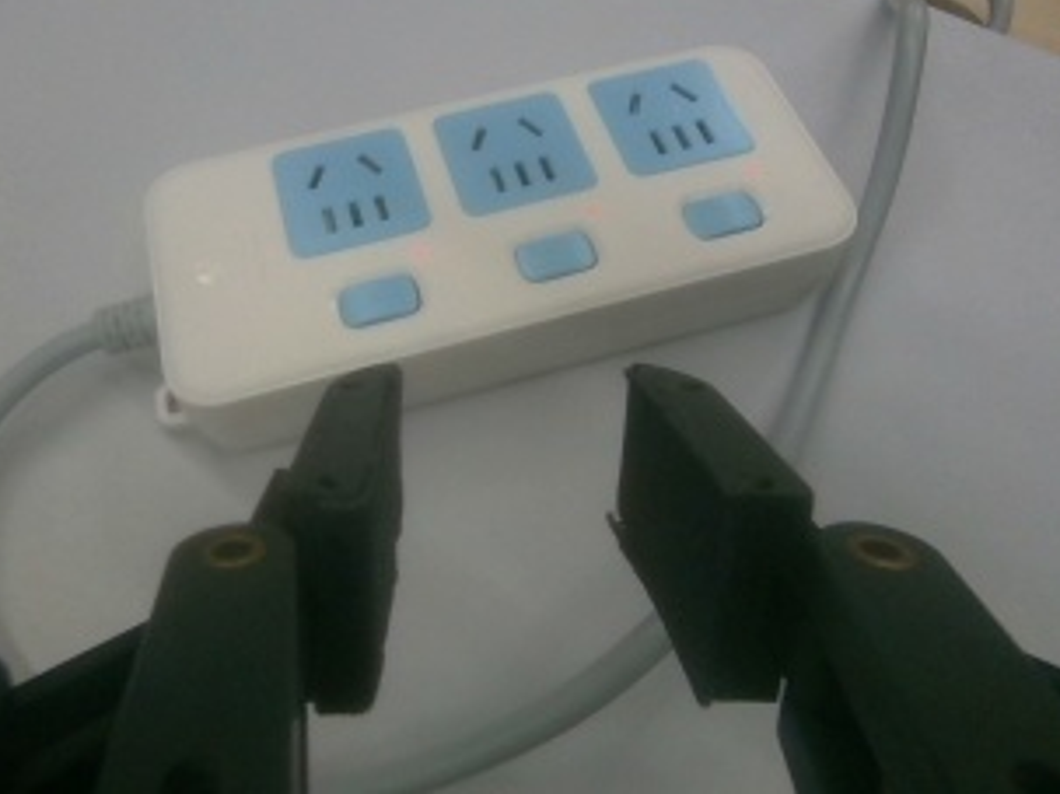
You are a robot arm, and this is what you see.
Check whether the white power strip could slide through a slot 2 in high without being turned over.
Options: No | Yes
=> Yes
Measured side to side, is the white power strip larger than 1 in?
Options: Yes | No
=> Yes
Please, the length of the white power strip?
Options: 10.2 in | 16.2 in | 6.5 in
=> 6.5 in
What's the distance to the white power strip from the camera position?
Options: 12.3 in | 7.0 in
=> 7.0 in
